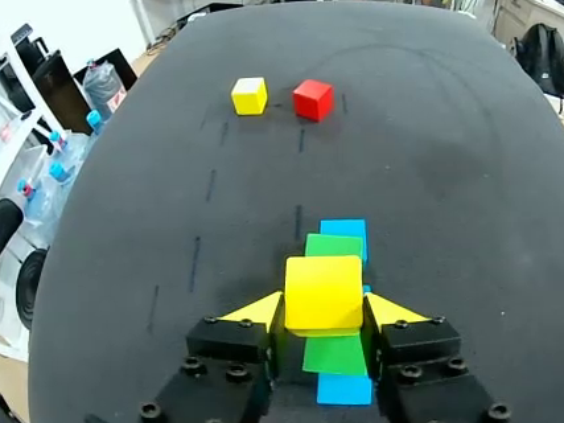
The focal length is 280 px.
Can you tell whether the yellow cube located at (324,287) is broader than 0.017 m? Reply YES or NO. YES
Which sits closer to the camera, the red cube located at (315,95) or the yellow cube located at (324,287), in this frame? The yellow cube is nearer.
